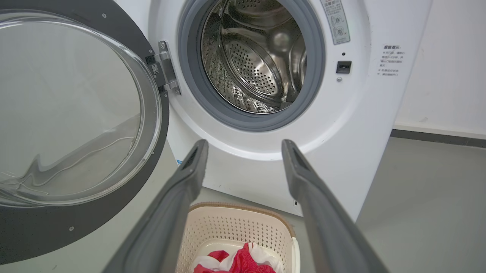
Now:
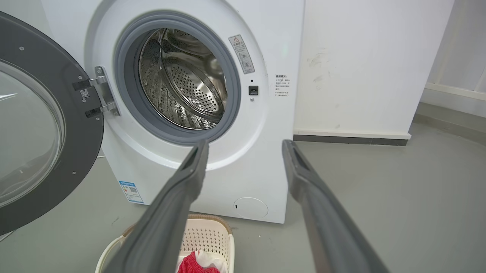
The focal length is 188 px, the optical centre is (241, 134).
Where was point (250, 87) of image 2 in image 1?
[339, 63]
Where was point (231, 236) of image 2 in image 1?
[293, 237]
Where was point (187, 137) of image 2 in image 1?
[248, 121]
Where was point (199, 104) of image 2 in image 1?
[256, 86]
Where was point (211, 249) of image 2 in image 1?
[265, 244]
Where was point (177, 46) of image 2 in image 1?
[238, 20]
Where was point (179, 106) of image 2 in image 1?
[235, 87]
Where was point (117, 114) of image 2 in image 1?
[179, 93]
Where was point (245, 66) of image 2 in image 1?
[337, 35]
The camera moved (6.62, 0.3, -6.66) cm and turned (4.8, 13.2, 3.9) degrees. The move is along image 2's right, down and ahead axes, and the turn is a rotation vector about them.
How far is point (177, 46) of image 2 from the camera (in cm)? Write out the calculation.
Match in image 1: (238, 20)
Lens distortion: small
With the camera's turn undone = (238, 20) rotated by (-4.8, -13.2, -3.9) degrees = (188, 39)
Shift in x = 188 - 177 = 11 px
Pixels from centre = 188 - 241 = -53 px
Depth = (focal length × move right - pixels from centre × move ahead) / shift = (188 × 6.62 - (-53) × (-6.66)) / 11 = (1244.56 - 352.98) / 11 = 891.58 / 11 = 81.1 cm
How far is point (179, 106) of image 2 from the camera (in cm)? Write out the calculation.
Match in image 1: (235, 87)
Lens distortion: small
With the camera's turn undone = (235, 87) rotated by (-4.8, -13.2, -3.9) degrees = (188, 104)
Shift in x = 188 - 179 = 9 px, too small to triangulate
Depth ≈ 87.8 cm
